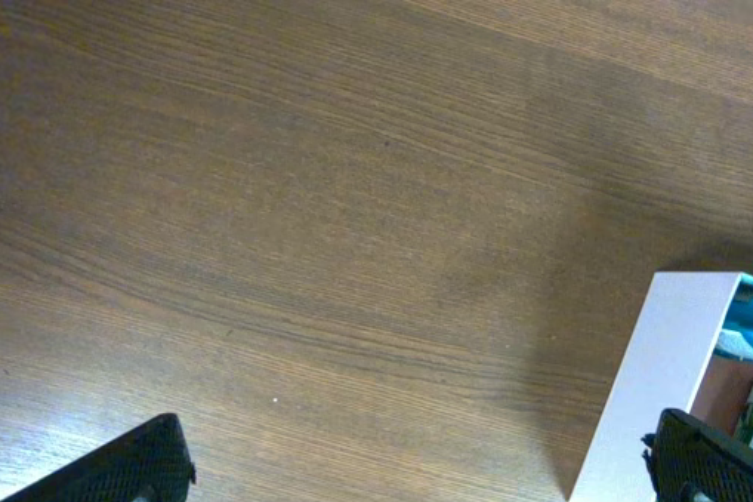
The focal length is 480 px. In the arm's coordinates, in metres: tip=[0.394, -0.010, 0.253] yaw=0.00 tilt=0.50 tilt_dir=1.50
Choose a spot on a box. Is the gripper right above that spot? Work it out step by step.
Box: pixel (670, 375)
Going straight down, the gripper lands at: (407, 327)
Gap right in the image ≈ 0.163 m
Gap up in the image ≈ -0.023 m
Image right, in the arm's axes = (cos(yaw), sin(yaw)) = (cos(0.00), sin(0.00)) = (1.000, 0.000)
Image up, in the arm's axes = (-sin(yaw), cos(yaw)) = (0.000, 1.000)
Move = gap right * image right + gap up * image up = 0.163 * (1.000, 0.000) + (-0.023) * (0.000, 1.000) = (0.163, -0.023) m
Target = tip + move = (0.394, -0.010) + (0.163, -0.023) = (0.557, -0.033) m
Length of the move = sqrt(0.163^2 + (-0.023)^2) = 0.165 m
Lined up (within 0.02 m)? 0.165 >= 0.02, so no
